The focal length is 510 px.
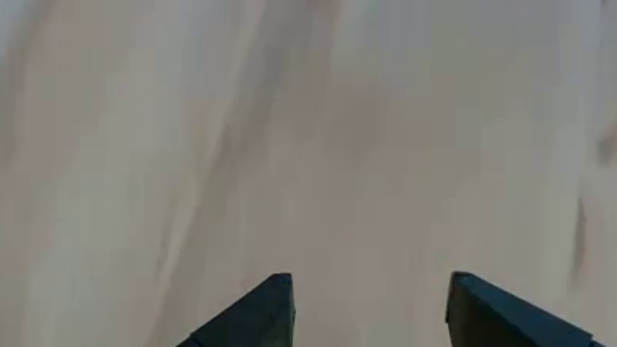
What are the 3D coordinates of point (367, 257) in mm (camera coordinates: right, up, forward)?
(26, -37, 219)

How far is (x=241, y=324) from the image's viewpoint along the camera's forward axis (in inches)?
3.05

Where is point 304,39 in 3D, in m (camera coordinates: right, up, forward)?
(-0.002, 0.064, 0.250)

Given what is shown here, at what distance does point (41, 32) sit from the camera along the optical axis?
9.43 inches

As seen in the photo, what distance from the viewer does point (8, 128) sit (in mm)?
224

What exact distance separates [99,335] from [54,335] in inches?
0.70

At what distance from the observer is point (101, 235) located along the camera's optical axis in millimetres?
213

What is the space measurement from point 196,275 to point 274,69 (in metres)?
0.103

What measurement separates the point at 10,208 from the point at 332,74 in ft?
0.507

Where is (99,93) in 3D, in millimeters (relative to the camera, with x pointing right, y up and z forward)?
(-95, 36, 232)

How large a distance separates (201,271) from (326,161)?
0.074 m

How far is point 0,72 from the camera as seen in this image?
0.231m

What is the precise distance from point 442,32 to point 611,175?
0.108 m

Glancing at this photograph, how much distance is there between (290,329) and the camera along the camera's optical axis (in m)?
0.095

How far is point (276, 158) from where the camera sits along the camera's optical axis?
0.230 meters

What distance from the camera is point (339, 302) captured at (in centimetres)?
21.2

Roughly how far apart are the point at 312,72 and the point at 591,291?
6.39 inches

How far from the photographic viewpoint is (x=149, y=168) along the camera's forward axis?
0.223 meters
